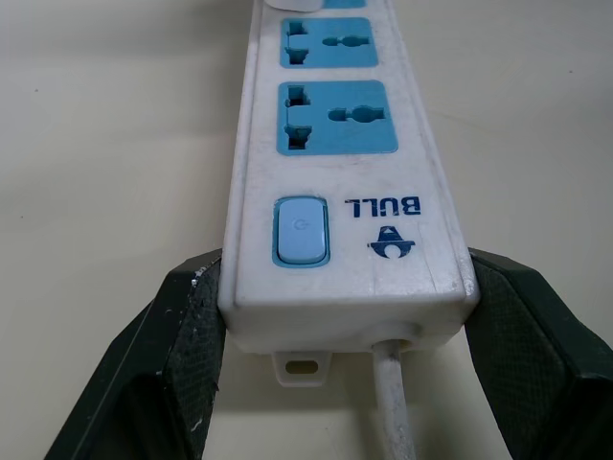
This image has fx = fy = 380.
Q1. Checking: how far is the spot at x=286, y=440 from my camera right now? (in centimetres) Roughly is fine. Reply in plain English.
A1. The distance between the lens and the spot at x=286, y=440 is 9 centimetres.

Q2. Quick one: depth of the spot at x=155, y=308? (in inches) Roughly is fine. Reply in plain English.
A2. The spot at x=155, y=308 has a depth from the camera of 3 inches.

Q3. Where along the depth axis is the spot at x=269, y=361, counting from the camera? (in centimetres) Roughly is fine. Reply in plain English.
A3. The spot at x=269, y=361 is at a depth of 10 centimetres.

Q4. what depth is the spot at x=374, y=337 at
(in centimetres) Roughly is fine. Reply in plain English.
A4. In this image, the depth of the spot at x=374, y=337 is roughly 9 centimetres.

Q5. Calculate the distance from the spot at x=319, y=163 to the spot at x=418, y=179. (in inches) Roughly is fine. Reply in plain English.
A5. In the real scene, the spot at x=319, y=163 and the spot at x=418, y=179 are separated by 1 inch, point to point.

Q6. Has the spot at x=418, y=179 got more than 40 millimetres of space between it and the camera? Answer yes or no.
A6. Yes.

